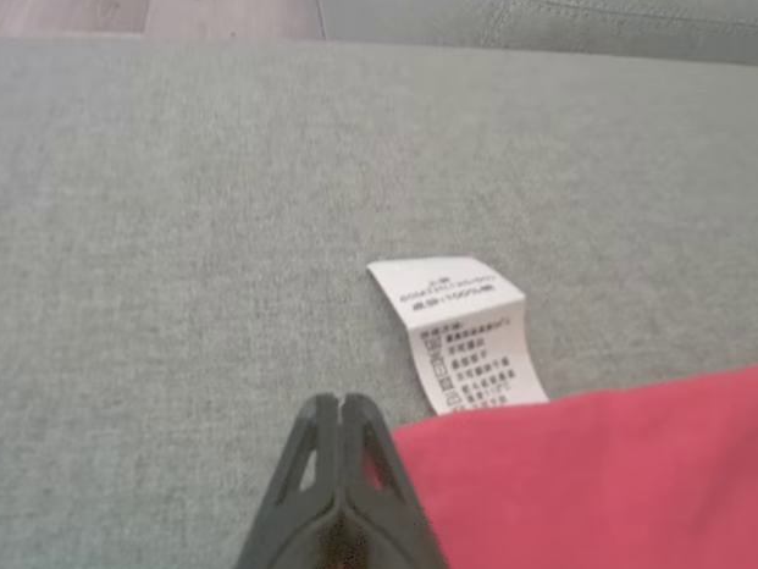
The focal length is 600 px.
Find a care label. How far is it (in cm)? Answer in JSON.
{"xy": [464, 335], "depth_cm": 12.7}
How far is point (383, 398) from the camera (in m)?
0.12
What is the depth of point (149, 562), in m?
0.10
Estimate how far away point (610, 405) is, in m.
0.13
